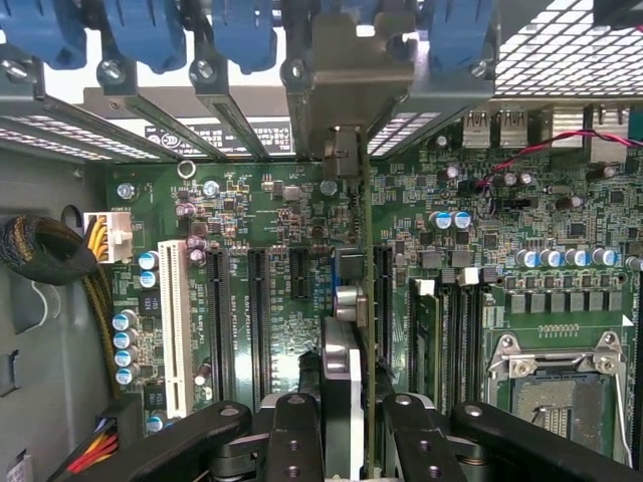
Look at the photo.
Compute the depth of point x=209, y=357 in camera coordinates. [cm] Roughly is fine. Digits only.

20

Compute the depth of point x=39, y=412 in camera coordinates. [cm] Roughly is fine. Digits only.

15

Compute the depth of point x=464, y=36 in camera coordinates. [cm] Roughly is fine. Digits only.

8

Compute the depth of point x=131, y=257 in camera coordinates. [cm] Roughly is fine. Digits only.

20

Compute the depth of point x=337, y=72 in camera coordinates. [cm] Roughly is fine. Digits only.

9

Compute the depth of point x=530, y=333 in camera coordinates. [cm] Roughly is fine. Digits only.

21

